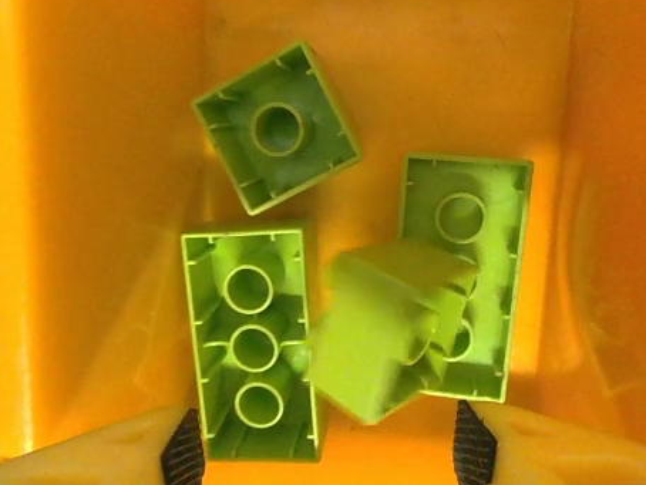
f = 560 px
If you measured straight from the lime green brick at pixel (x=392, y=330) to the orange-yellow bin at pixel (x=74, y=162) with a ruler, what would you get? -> 2.7 inches.
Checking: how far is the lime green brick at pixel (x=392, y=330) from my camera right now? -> 4.5 inches.
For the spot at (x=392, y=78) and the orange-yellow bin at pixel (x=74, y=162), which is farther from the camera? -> The spot at (x=392, y=78).
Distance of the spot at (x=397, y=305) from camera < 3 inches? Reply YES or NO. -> NO.
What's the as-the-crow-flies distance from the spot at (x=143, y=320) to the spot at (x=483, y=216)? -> 3.4 inches.
